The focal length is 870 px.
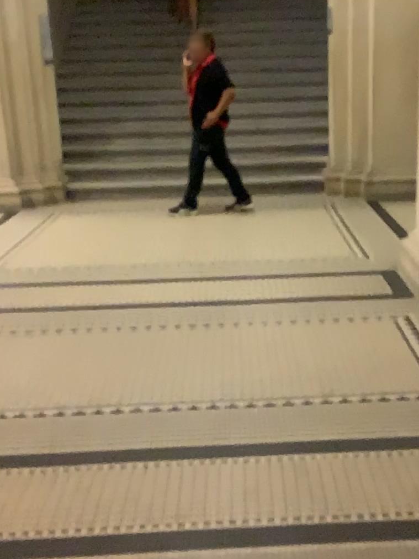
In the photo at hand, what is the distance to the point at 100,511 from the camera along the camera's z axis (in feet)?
9.31

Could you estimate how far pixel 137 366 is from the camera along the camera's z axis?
412 centimetres

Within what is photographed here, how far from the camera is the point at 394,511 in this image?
273cm

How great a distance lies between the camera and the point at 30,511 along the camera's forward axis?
286 centimetres

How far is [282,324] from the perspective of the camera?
15.1 ft

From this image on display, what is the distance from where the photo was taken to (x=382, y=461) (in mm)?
3081

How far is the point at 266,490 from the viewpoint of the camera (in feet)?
9.57

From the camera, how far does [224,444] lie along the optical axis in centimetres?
328
